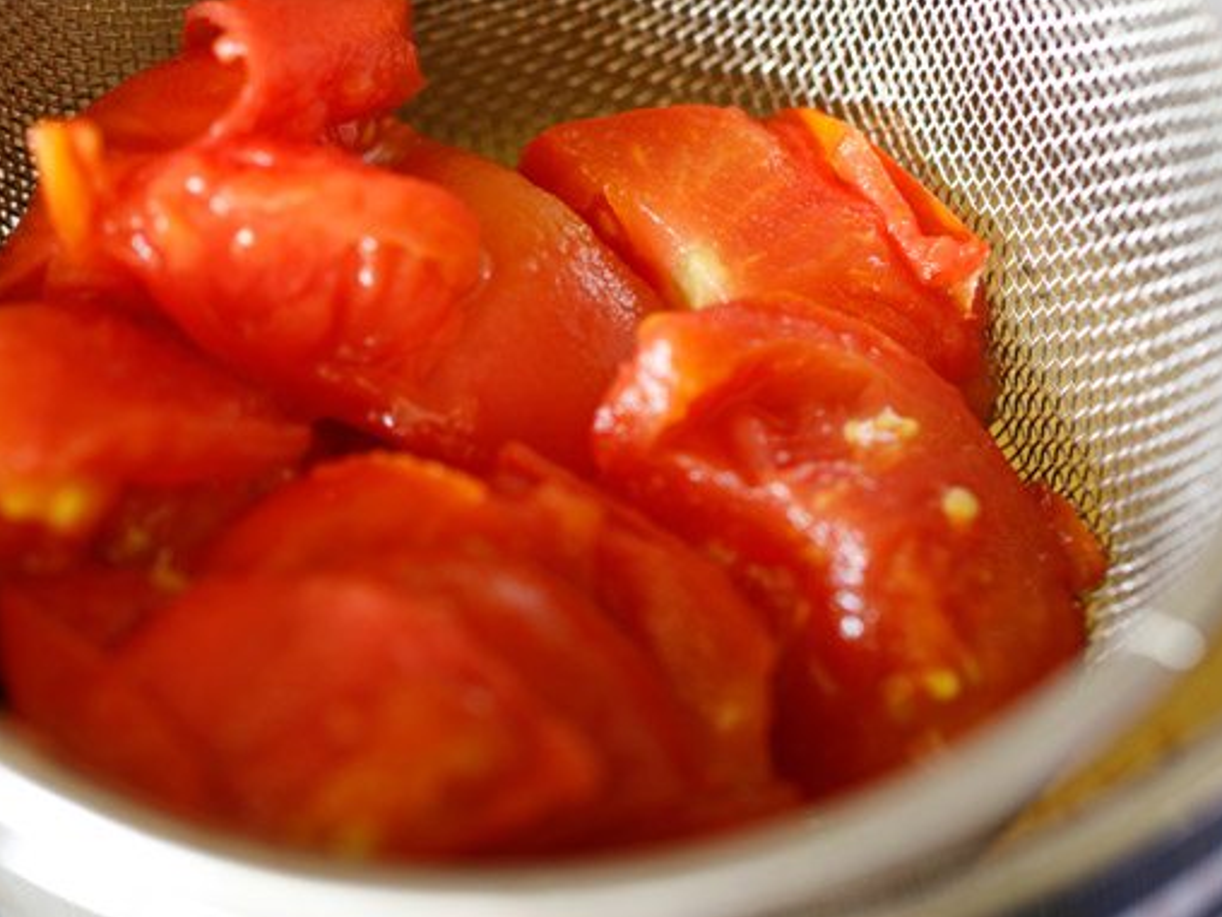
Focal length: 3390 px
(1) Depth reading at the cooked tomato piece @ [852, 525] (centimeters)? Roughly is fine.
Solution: ~34 cm
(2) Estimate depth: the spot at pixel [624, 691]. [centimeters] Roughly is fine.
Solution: ~32 cm
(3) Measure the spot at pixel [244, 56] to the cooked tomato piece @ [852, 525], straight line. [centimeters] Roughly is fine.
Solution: ~8 cm
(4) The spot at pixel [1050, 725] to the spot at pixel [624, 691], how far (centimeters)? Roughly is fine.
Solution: ~4 cm
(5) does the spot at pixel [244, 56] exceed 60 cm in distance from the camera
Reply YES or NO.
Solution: NO
